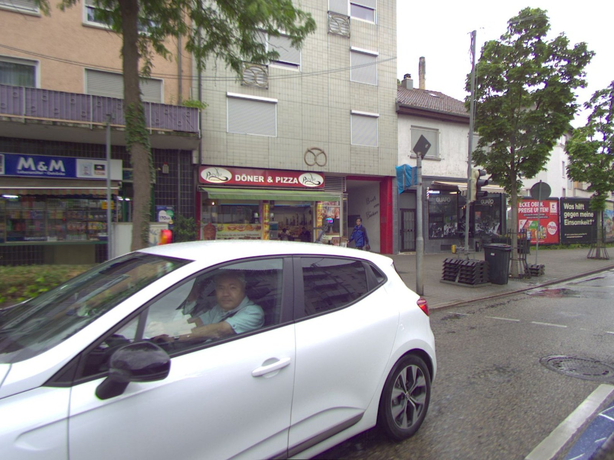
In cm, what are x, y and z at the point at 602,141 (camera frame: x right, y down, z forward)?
(1331, -385, 1721)

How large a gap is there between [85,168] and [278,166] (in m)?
6.91

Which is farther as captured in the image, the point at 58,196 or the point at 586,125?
the point at 586,125

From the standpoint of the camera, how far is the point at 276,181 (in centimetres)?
1563

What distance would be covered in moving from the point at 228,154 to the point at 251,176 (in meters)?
1.21

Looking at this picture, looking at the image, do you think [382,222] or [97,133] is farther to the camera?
[382,222]

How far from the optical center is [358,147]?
17.2m

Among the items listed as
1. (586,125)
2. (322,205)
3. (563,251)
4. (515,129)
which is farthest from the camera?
(563,251)

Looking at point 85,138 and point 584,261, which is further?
point 584,261

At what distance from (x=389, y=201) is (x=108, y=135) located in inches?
516

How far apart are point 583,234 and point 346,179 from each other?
17.0 m

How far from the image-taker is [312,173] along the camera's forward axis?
53.3ft

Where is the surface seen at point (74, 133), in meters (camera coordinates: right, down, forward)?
(-7.31, -2.93, 11.91)

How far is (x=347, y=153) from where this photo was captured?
1690cm

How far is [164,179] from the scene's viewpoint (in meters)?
13.9

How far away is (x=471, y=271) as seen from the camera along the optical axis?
32.2 ft

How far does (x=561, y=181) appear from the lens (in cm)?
5227

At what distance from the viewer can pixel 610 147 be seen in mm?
17350

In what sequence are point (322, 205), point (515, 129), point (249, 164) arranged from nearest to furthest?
point (515, 129) → point (249, 164) → point (322, 205)

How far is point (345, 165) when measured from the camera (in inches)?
664

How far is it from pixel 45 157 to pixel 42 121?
158cm

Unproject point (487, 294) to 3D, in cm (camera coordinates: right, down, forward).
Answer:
(405, 139, 857)

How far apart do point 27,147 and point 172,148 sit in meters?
4.39
